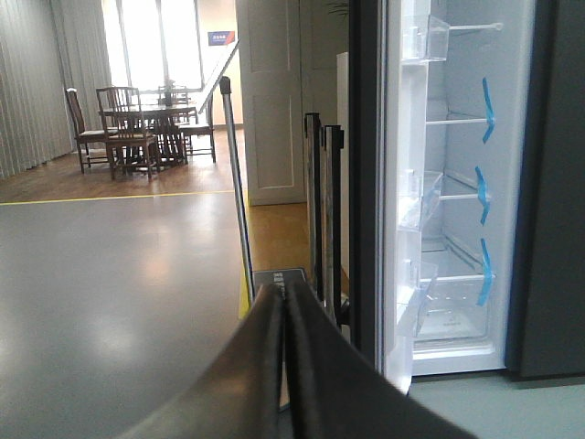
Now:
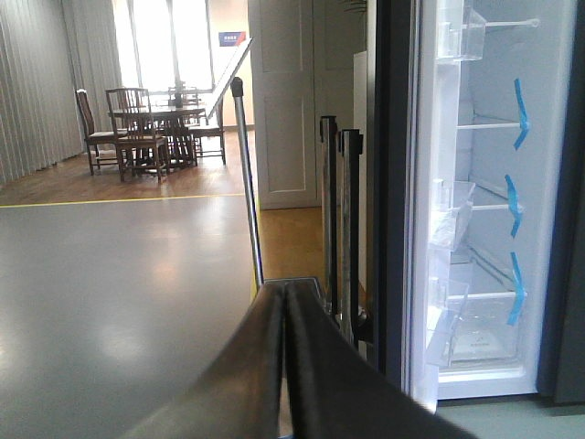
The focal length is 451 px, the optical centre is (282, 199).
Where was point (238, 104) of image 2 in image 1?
[226, 103]
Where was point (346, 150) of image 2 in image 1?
[329, 145]
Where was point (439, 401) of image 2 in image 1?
[413, 377]
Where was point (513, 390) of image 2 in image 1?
[483, 366]
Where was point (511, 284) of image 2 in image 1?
[481, 268]
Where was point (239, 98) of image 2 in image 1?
[228, 96]
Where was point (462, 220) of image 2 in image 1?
[428, 205]
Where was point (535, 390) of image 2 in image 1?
[503, 365]
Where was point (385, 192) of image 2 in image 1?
[358, 181]
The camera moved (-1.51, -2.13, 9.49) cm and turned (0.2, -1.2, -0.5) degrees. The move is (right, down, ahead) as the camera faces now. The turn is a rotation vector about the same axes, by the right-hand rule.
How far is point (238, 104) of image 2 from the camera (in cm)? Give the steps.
In image 1: (226, 103)
Lens distortion: small
Without the rotation = (226, 103) rotated by (-0.2, 1.2, 0.5) degrees = (236, 104)
Parallax in x = 236 − 238 = -2 px, too small to triangulate
Estimated depth ≈ 116.8 cm
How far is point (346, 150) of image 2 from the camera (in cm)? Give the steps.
In image 1: (329, 145)
Lens distortion: small
Without the rotation = (329, 145) rotated by (-0.2, 1.2, 0.5) degrees = (339, 147)
Parallax in x = 339 − 346 = -7 px, too small to triangulate
Estimated depth ≈ 145.1 cm
